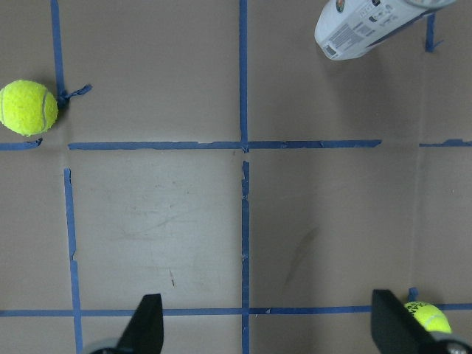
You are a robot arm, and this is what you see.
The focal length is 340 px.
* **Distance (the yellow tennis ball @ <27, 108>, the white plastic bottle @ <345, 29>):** 36.9 centimeters.
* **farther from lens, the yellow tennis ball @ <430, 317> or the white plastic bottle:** The yellow tennis ball.
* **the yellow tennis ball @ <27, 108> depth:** 39.6 centimeters.
